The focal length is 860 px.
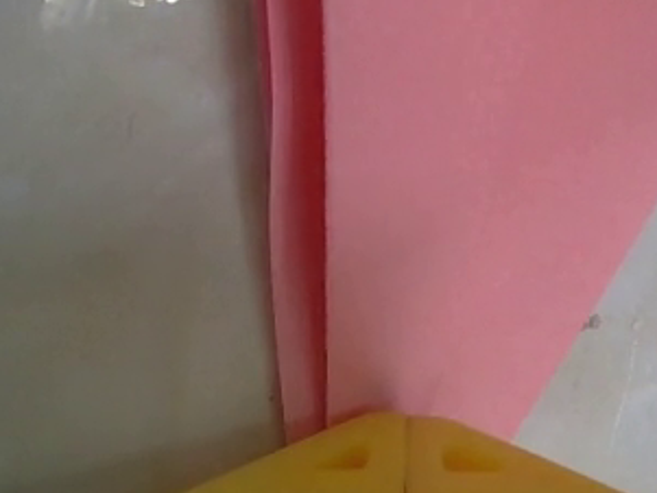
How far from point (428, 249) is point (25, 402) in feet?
0.137

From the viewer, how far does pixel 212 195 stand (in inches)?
3.27

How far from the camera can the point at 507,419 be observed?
0.346 ft

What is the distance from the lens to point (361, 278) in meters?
0.090

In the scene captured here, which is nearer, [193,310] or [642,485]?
[193,310]

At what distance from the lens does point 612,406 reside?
4.51 inches

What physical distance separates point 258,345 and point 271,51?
0.096ft

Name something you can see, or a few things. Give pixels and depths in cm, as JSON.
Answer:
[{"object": "paper", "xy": [503, 97], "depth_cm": 9.3}]

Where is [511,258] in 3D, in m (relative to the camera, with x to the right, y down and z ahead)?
(0.021, 0.001, 0.100)

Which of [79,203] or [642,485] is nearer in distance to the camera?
[79,203]

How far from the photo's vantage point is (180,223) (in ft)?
0.270

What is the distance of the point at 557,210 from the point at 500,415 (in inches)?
1.00

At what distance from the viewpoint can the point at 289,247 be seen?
87 millimetres

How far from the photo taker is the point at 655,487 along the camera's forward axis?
0.399 feet

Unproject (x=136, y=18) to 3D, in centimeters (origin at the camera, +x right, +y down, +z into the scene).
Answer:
(-1.7, -2.0, 7.6)

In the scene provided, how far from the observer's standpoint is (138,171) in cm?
7.9

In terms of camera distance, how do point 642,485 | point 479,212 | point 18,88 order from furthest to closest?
point 642,485 > point 479,212 > point 18,88
